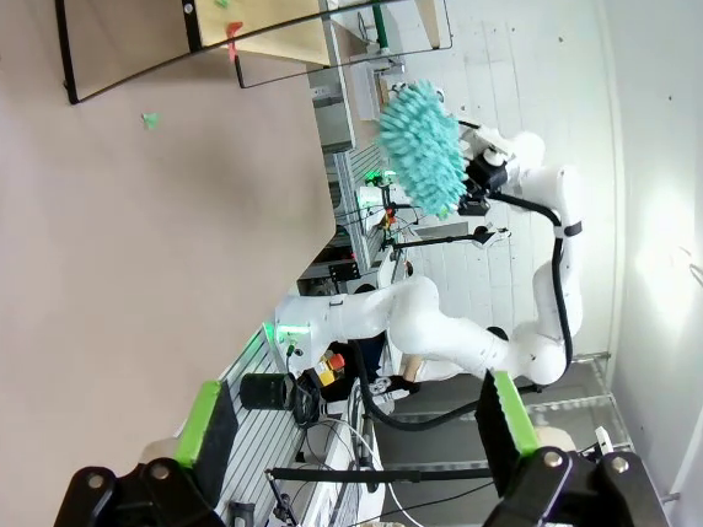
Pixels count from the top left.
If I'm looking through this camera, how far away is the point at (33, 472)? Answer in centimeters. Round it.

27

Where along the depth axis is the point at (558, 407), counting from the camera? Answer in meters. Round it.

3.23

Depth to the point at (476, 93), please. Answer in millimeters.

3069

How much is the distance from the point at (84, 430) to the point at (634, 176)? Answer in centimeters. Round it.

341

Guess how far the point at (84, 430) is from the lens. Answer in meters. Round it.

0.33

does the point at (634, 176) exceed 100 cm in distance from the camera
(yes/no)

yes

